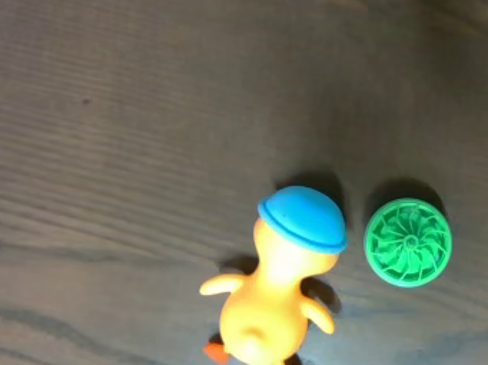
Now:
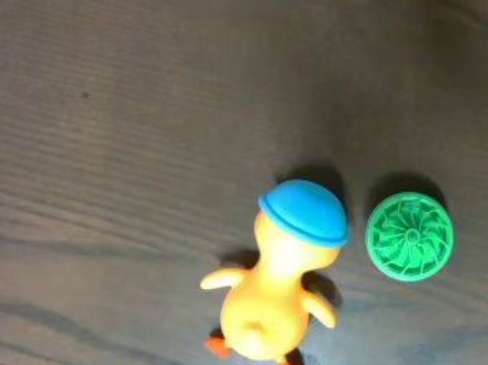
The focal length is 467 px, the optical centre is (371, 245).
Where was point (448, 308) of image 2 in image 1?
[447, 314]
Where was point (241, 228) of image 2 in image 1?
[240, 234]
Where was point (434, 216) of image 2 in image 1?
[432, 222]
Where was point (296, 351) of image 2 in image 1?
[295, 357]
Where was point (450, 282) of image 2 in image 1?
[448, 288]
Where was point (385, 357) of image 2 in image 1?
[384, 362]
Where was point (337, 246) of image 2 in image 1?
[335, 252]
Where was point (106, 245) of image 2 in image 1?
[106, 251]
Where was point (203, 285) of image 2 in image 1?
[203, 291]
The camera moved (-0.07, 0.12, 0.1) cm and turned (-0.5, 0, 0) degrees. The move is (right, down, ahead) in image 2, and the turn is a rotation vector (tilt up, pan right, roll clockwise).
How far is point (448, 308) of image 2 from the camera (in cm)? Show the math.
In image 1: (447, 314)
Lens distortion: small
Without the rotation = (447, 314) rotated by (0.5, 0, 0) degrees = (447, 310)
Parallax in y = 310 - 308 = 2 px, too small to triangulate
Depth: about 29.8 cm
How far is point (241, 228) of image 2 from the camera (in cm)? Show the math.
In image 1: (240, 234)
Lens distortion: small
Without the rotation = (240, 234) rotated by (0.5, 0, 0) degrees = (240, 230)
Parallax in y = 230 - 228 = 2 px, too small to triangulate
Depth: about 29.2 cm
